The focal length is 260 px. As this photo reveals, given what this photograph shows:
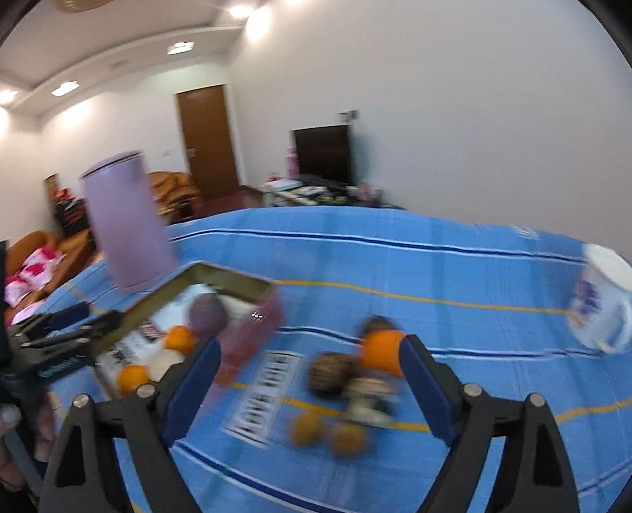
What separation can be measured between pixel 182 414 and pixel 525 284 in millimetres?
371

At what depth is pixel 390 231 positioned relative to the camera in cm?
34.0

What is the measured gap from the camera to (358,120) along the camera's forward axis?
162.7 cm

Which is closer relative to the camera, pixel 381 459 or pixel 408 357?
pixel 408 357

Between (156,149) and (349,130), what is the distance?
3458 millimetres

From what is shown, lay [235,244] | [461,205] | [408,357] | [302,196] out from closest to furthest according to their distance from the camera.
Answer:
[408,357] → [235,244] → [461,205] → [302,196]

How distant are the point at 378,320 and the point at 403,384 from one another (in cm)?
6.6

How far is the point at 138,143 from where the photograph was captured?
3.113m

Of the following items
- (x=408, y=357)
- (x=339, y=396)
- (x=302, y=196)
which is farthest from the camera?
(x=302, y=196)

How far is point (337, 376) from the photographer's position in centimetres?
17.4

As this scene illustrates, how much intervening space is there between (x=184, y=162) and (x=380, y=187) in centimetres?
350.1

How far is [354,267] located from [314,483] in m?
0.257

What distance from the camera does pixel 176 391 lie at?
0.211 feet

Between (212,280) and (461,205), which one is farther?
(461,205)

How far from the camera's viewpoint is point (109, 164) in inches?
10.58

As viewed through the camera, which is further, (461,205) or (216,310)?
(461,205)

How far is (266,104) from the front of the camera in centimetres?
269.0

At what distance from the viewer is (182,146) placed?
3.580 m

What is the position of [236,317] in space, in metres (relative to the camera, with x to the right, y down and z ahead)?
(-0.091, 0.070, 0.279)

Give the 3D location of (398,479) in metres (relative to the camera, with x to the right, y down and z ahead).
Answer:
(0.057, 0.145, 0.112)

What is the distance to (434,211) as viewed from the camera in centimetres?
137.8

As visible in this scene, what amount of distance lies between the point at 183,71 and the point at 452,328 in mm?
4909

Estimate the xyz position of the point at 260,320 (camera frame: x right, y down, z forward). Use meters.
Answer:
(-0.051, 0.059, 0.226)
